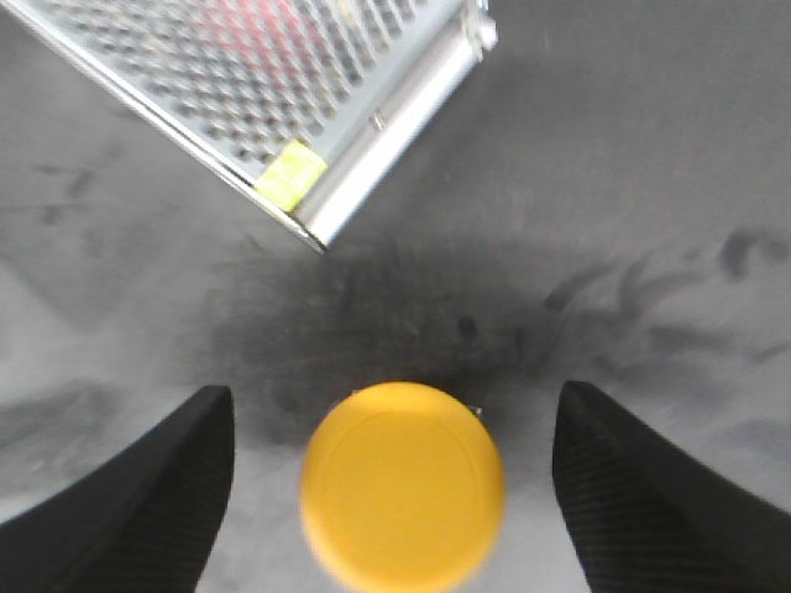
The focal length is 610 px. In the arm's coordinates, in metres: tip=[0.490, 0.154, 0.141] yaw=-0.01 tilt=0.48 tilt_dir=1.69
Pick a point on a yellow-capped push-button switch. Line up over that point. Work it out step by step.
Yellow-capped push-button switch: pixel (404, 482)
Spot straight below the gripper: (394, 429)
Gap right in the picture ~ 0.002 m
Gap up in the picture ~ -0.010 m
Picture right, in the arm's axes = (cos(yaw), sin(yaw)) = (cos(-0.01), sin(-0.01)) = (1.000, -0.010)
Picture up, in the arm's axes = (-sin(yaw), cos(yaw)) = (0.010, 1.000)
Move = gap right * picture right + gap up * picture up = 0.002 * (1.000, -0.010) + (-0.010) * (0.010, 1.000) = (0.002, -0.010) m
New position = tip + move = (0.490, 0.154) + (0.002, -0.010) = (0.492, 0.144) m
Length of the move = sqrt(0.002**2 + (-0.010)**2) = 0.010 m
Lined up to begin with (within 0.02 m)? 0.010 < 0.02, so yes
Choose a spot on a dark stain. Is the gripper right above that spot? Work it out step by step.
Dark stain: pixel (564, 293)
Spot straight below the gripper: (394, 429)
Gap right in the picture ~ 0.051 m
Gap up in the picture ~ 0.034 m
Picture right, in the arm's axes = (cos(yaw), sin(yaw)) = (cos(-0.01), sin(-0.01)) = (1.000, -0.010)
Picture up, in the arm's axes = (-sin(yaw), cos(yaw)) = (0.010, 1.000)
Move = gap right * picture right + gap up * picture up = 0.051 * (1.000, -0.010) + 0.034 * (0.010, 1.000) = (0.051, 0.033) m
New position = tip + move = (0.490, 0.154) + (0.051, 0.033) = (0.541, 0.187) m
Length of the move = sqrt(0.051**2 + 0.033**2) = 0.061 m
Lined up (within 0.02 m)? 0.061 >= 0.02, so no
